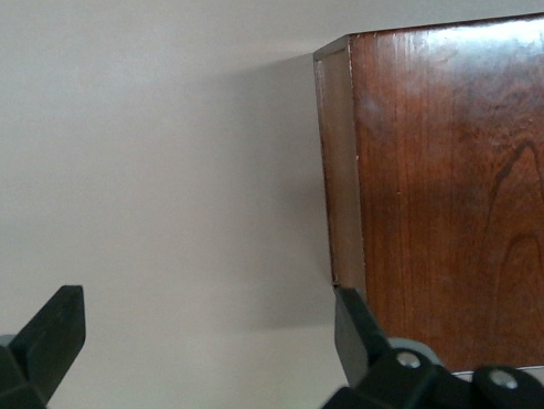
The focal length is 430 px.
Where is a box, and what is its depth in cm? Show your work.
Location: (464, 199)
Edges: (448, 23), (470, 369)
Size in the image = √((470 - 448)² + (369 - 23)²) = 347 px
Physical size ≈ 33.6 cm
Distance from the camera = focal length × physical size / size in the image = 430 × 33.6 / 347 = 41.6 cm
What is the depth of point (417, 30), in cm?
38.3
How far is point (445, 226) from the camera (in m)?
0.403
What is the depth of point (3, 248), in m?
0.644
